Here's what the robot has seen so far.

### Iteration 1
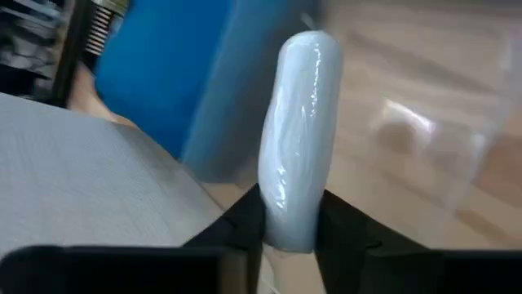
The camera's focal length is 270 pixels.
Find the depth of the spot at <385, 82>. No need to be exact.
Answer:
7in
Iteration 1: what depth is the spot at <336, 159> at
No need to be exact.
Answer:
8in

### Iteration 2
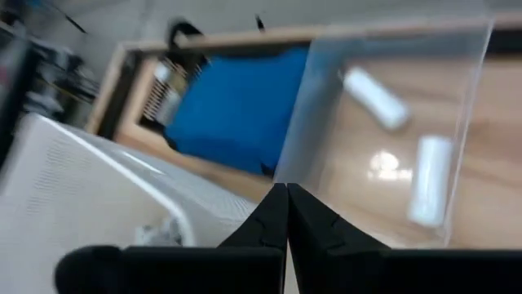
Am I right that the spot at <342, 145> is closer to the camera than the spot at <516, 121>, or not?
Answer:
no
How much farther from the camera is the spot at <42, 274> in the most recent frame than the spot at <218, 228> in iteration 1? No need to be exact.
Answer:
9in

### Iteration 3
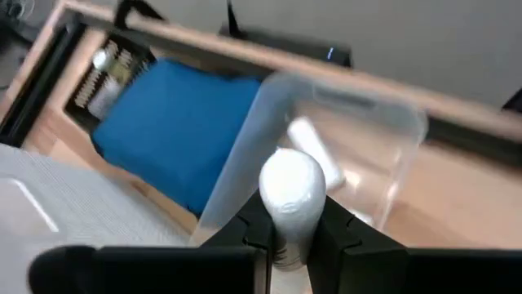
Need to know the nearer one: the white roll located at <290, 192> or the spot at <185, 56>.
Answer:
the white roll located at <290, 192>
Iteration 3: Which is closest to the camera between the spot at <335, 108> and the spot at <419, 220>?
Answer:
the spot at <419, 220>
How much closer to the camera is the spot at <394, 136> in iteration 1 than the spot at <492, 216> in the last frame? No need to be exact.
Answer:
2in
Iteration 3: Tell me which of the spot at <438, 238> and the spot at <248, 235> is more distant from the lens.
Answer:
the spot at <438, 238>
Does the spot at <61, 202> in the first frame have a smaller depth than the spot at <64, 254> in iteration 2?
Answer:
yes
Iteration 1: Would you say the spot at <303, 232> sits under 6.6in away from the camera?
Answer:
yes
